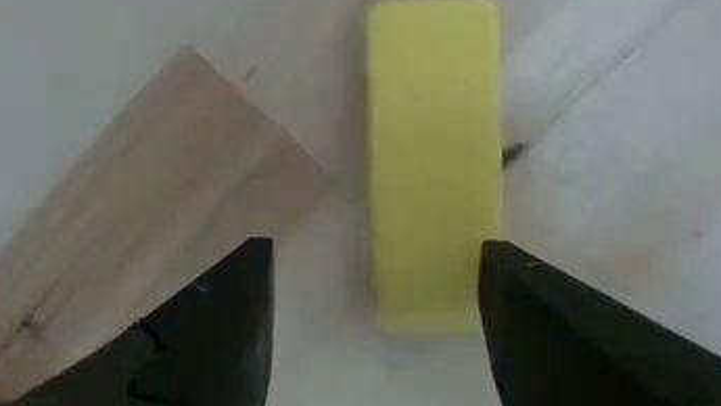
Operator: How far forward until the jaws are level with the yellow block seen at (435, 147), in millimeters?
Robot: Projected onto the approach axis, the distance from the fingertips to the yellow block seen at (435, 147) comes to 7 millimeters.
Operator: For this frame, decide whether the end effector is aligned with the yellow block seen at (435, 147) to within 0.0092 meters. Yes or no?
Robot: No.
